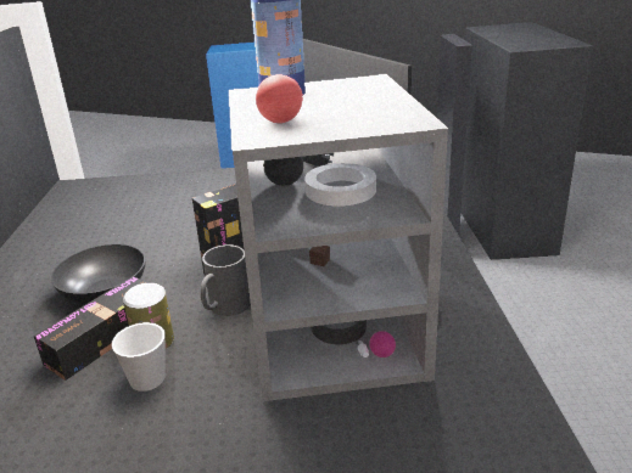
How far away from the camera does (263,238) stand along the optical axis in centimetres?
79.5

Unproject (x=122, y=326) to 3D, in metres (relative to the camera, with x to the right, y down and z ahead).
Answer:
(-0.360, 0.167, 1.057)

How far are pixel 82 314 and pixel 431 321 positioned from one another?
61.6 centimetres

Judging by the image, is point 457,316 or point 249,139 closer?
point 249,139

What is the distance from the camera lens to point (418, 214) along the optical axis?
837 mm

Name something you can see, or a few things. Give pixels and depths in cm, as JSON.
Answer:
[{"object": "can", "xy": [149, 308], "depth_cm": 98.3}, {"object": "cup", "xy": [145, 365], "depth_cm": 92.1}, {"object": "bowl", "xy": [96, 271], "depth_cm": 126.1}]

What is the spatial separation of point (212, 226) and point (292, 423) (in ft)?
1.43

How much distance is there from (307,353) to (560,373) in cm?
115.3

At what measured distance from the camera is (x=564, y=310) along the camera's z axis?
2110 millimetres

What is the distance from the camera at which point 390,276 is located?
946mm

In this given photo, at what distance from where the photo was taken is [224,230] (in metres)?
1.17

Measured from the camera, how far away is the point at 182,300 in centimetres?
117.5

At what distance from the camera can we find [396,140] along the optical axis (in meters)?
0.75

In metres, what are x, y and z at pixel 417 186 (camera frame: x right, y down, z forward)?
(0.147, -0.074, 0.855)

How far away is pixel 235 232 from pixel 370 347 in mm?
386

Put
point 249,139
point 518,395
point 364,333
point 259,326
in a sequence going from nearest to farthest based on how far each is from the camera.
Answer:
point 249,139 → point 259,326 → point 518,395 → point 364,333

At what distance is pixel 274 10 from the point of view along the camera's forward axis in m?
0.84
